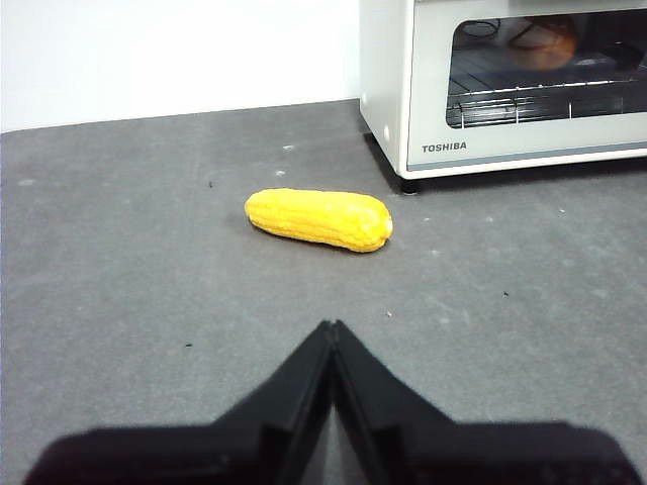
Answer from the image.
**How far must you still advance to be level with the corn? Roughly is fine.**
0.24 m.

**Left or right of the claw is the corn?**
Left.

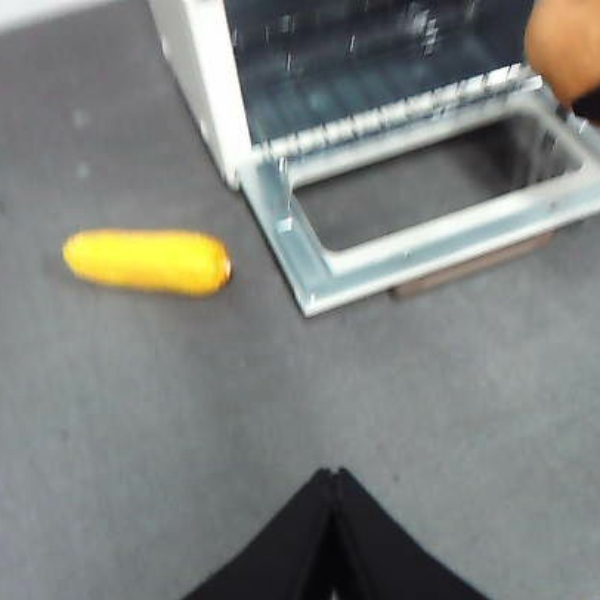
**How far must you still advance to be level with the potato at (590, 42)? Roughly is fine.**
0.34 m.

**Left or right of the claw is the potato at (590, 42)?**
Right.

